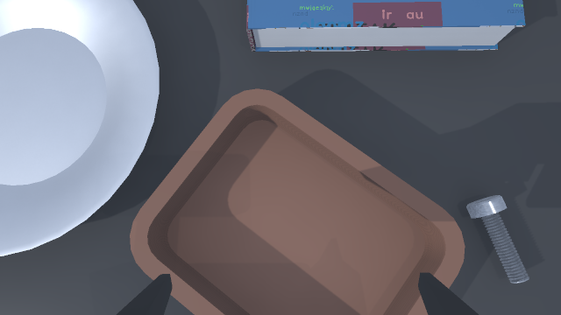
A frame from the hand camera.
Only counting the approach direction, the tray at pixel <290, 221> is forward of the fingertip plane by 2.6 in.
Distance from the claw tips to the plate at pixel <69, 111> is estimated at 6.0 in.
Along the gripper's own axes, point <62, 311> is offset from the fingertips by 4.3 in to the left, 2.6 in down and 1.8 in forward.
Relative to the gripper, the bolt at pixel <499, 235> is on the right.
